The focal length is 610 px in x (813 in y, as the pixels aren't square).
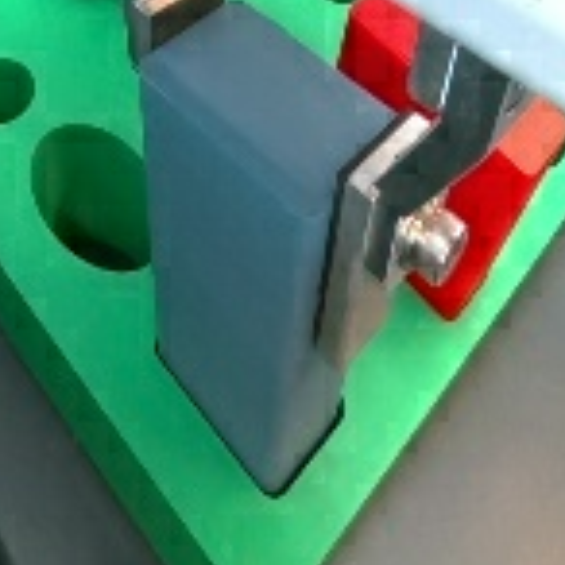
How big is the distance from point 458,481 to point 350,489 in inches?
3.18

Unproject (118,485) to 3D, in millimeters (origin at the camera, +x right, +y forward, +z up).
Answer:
(-53, 190, -49)

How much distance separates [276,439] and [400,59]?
8.6 centimetres

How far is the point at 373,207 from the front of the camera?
11.2 centimetres

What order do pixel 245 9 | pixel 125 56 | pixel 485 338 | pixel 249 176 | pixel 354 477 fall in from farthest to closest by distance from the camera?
pixel 485 338 > pixel 125 56 > pixel 354 477 > pixel 245 9 > pixel 249 176

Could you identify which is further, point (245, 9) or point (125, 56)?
point (125, 56)

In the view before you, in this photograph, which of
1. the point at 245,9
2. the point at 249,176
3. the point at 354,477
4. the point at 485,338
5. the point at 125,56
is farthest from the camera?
the point at 485,338

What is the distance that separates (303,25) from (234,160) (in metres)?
0.15

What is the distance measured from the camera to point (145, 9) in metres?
0.13

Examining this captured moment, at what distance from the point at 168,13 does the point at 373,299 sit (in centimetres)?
6.5

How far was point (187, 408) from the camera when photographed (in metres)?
0.17

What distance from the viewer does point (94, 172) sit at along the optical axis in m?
0.22

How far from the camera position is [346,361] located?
0.14 meters

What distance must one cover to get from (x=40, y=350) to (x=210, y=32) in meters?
0.10

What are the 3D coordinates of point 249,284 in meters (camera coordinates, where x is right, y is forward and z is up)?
(-0.007, 0.134, 0.000)

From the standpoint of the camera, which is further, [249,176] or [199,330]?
[199,330]

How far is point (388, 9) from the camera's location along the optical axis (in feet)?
0.60

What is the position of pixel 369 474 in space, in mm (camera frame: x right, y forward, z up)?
(24, 170, -40)

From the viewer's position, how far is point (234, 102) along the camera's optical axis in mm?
128

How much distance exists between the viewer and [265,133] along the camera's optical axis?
4.86 inches

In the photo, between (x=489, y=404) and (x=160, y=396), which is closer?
(x=160, y=396)

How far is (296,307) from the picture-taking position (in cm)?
12.7
